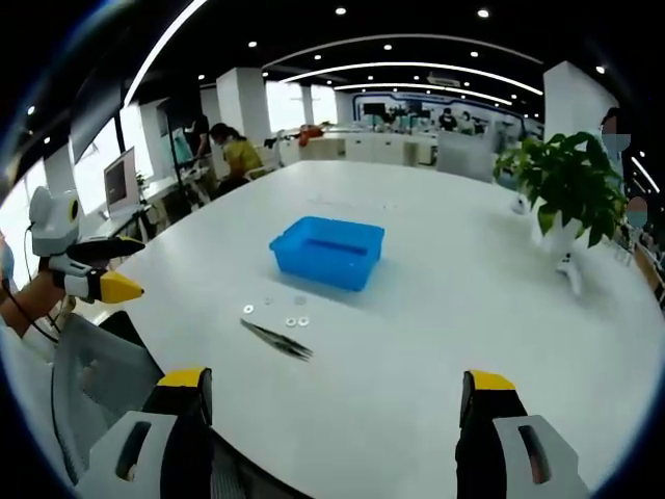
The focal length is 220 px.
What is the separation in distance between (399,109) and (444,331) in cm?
577.5

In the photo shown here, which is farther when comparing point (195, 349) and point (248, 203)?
point (248, 203)

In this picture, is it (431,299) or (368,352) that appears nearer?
(368,352)

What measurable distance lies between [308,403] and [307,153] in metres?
3.288

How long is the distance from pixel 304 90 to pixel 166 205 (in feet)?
16.257

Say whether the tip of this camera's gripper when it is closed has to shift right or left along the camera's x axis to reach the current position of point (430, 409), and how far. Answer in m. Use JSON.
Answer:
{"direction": "right", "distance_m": 0.097}

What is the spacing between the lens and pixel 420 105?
12.999 ft

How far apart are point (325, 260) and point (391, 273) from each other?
0.384ft

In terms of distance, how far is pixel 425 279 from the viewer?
342 millimetres

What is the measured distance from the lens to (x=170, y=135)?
3.750 ft

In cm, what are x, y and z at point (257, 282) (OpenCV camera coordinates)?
(-13.6, 2.9, 36.6)

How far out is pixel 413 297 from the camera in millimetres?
314

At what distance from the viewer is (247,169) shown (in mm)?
1837

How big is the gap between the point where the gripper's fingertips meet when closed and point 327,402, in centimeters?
11.4

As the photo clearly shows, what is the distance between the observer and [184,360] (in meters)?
0.239

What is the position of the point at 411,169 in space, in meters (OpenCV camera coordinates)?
(0.362, -0.452, 0.923)

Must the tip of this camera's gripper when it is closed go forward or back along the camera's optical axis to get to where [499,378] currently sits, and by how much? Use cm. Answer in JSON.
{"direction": "back", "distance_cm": 5.2}

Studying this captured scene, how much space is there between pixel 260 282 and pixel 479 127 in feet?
19.099

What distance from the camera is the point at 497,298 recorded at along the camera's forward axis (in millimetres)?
288

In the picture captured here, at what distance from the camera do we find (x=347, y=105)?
201.55 inches

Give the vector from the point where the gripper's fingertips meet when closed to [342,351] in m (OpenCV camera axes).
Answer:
(0.005, 0.042, 0.127)

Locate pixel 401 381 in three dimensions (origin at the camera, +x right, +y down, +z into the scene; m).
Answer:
(0.074, 0.129, 0.214)

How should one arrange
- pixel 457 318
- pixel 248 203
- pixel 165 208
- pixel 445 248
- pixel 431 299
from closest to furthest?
pixel 457 318 → pixel 431 299 → pixel 445 248 → pixel 248 203 → pixel 165 208

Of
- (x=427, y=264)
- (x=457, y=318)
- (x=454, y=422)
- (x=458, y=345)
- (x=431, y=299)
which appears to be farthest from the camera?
(x=427, y=264)

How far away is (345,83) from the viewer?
181.86 inches

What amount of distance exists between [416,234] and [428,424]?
378mm

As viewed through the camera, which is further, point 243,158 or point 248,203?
point 243,158
